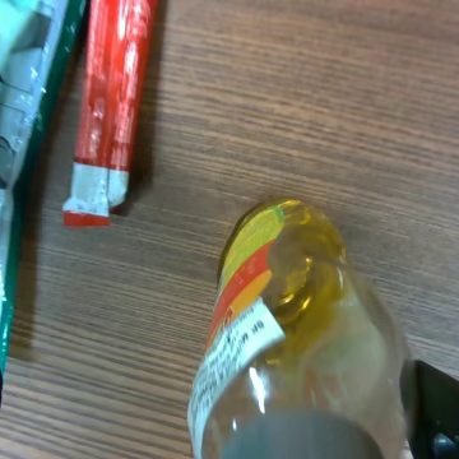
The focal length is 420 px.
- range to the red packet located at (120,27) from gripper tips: 154 millimeters
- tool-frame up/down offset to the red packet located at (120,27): up by 76 millimeters
